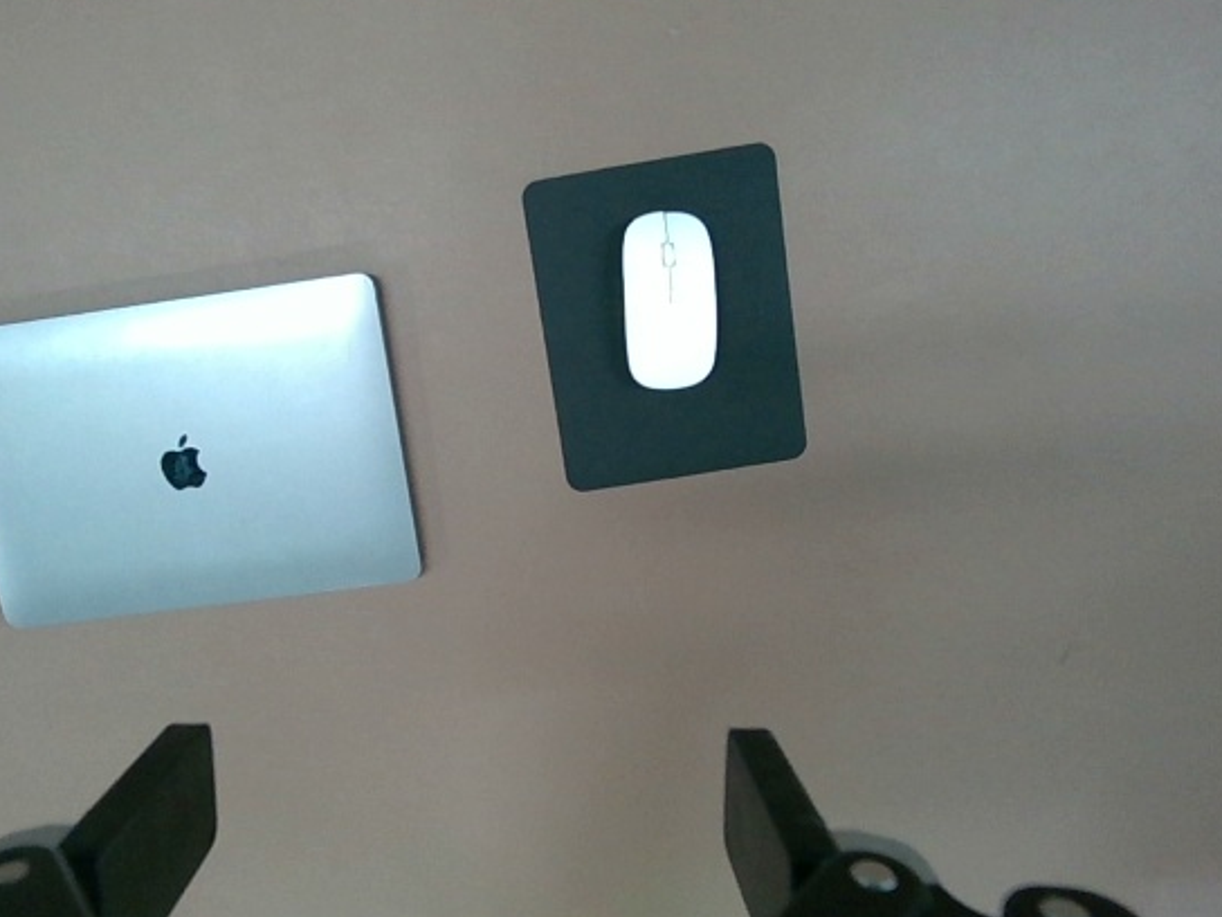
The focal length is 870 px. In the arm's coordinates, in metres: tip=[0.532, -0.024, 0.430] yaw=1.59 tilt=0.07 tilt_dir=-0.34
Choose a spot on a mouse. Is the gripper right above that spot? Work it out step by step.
Mouse: pixel (668, 266)
Going straight down, the gripper lands at: (524, 437)
Error right in the image ≈ 0.093 m
Error up in the image ≈ 0.110 m
Image right, in the arm's axes = (cos(yaw), sin(yaw)) = (cos(1.59), sin(1.59)) = (-0.019, 1.000)
Image up, in the arm's axes = (-sin(yaw), cos(yaw)) = (-1.000, -0.019)
Move = error right × image right + error up × image up = 0.093 × (-0.019, 1.000) + 0.110 × (-1.000, -0.019) = (-0.112, 0.091) m
New position = tip + move = (0.532, -0.024) + (-0.112, 0.091) = (0.420, 0.067) m
Length of the move = √((-0.112)² + 0.091²) = 0.144 m
Lined up (within 0.02 m)? 0.144 ≥ 0.02, so no
